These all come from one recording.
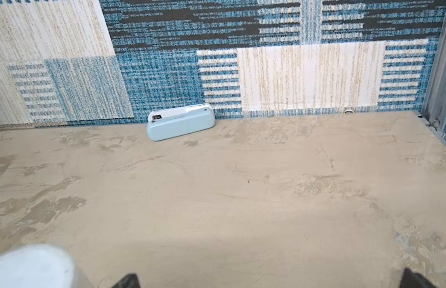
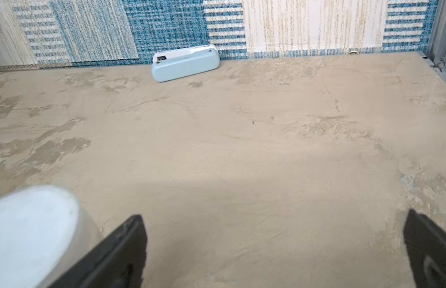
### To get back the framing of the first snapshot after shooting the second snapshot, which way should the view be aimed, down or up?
up

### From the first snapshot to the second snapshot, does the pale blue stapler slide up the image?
yes

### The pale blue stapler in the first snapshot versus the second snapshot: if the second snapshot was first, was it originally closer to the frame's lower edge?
no

